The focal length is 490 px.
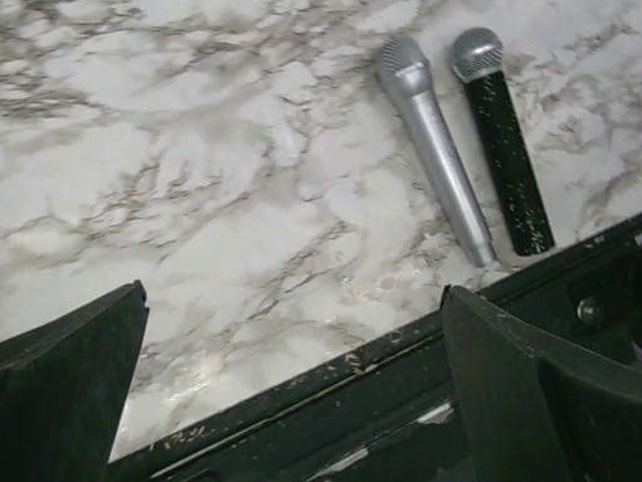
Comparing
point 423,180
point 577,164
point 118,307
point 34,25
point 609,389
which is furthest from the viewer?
point 577,164

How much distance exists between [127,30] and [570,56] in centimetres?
46.7

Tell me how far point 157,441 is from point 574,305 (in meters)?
0.444

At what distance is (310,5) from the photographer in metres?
0.466

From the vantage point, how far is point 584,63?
1.818ft

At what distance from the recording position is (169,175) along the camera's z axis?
42.7cm

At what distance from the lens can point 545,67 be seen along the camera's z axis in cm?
53.9

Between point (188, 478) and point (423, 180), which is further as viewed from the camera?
point (423, 180)

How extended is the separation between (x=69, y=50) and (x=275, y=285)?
26.6 centimetres

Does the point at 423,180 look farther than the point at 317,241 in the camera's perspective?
Yes

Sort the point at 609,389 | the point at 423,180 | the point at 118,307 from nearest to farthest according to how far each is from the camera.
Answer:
the point at 609,389 < the point at 118,307 < the point at 423,180

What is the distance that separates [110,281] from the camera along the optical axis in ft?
1.355

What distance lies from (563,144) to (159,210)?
43.3 cm

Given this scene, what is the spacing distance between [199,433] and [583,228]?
17.87 inches

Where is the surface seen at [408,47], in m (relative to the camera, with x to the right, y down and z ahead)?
(0.079, -0.175, 0.443)

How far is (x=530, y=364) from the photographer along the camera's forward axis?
9.0cm

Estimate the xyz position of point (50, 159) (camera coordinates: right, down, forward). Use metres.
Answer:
(-0.224, -0.068, 0.402)

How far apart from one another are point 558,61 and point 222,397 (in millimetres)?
499

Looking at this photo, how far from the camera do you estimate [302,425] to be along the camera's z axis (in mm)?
458

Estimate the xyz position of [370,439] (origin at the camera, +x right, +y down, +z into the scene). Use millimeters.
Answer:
(47, 190, 474)

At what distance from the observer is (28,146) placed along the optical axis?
1.303 feet

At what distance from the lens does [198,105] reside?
17.13 inches

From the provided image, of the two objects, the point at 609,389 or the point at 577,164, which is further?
the point at 577,164
